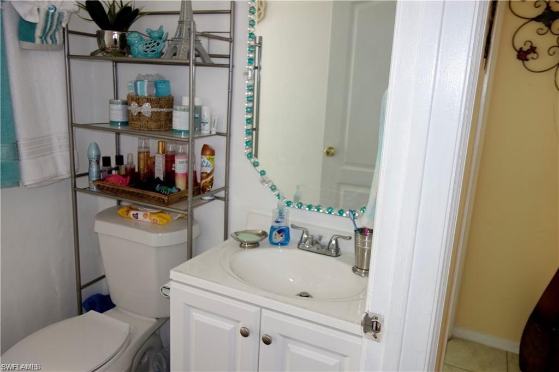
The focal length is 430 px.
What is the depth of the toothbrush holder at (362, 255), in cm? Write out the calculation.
Opposite edges: (364, 227), (360, 275)
Actual size ~ 15.0 cm
Apparent size = sqrt((364 - 360)**2 + (275 - 227)**2) = 48 px
Depth = focal length * actual size / apparent size = 430 * 15.0 / 48 = 134.4 cm
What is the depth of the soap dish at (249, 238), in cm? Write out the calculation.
Opposite edges: (231, 236), (267, 236)
Actual size ~ 12.7 cm
Apparent size = 267 - 231 = 36 px
Depth = focal length * actual size / apparent size = 430 * 12.7 / 36 = 151.7 cm
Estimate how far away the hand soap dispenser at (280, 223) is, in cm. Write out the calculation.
Opposite edges: (279, 200), (279, 246)
Actual size ~ 16.4 cm
Apparent size = 246 - 200 = 46 px
Depth = focal length * actual size / apparent size = 430 * 16.4 / 46 = 153.3 cm
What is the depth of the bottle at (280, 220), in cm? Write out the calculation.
Opposite edges: (279, 200), (279, 246)
Actual size ~ 16.4 cm
Apparent size = 246 - 200 = 46 px
Depth = focal length * actual size / apparent size = 430 * 16.4 / 46 = 153.3 cm
